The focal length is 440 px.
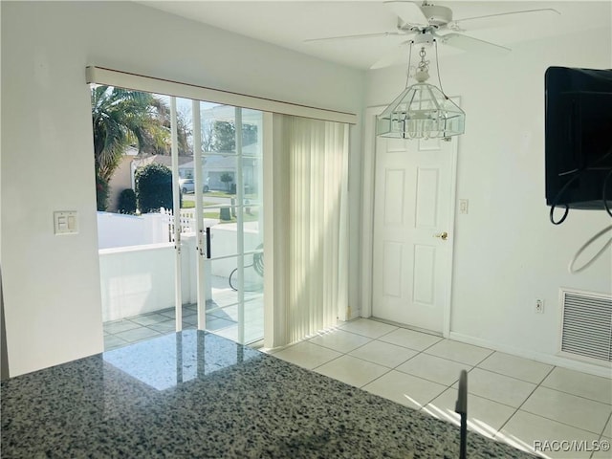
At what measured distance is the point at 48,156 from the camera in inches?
89.4

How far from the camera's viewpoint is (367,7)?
2.57 m

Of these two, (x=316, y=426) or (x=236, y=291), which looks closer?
(x=316, y=426)

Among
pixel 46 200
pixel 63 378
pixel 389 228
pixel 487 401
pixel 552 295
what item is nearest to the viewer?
pixel 63 378

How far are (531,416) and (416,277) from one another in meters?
1.71

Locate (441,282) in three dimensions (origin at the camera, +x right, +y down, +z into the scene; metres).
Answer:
(1.23, 0.48, 4.02)

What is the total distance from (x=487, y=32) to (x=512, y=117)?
70 centimetres

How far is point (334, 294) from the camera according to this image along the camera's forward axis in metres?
4.19

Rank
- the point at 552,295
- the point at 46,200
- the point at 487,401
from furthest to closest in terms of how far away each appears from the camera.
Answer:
the point at 552,295 > the point at 487,401 > the point at 46,200

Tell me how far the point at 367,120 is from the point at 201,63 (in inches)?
75.7

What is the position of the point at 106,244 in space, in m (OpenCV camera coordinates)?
(-2.57, 0.19, 5.67)

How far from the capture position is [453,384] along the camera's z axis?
305 cm

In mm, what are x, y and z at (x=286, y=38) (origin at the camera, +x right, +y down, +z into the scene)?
(-143, -1393, 3215)

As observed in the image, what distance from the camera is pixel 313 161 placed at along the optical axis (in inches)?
148

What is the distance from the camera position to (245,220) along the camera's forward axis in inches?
137

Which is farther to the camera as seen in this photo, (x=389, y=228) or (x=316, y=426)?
(x=389, y=228)

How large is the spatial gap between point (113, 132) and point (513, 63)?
5.27 meters

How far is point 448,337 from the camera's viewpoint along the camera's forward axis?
3930 mm

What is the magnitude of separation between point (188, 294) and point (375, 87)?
9.00ft

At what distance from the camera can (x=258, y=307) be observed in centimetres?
367

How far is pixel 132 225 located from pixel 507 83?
4577 millimetres

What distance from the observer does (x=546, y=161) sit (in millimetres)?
945

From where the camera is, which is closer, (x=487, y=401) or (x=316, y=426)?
(x=316, y=426)
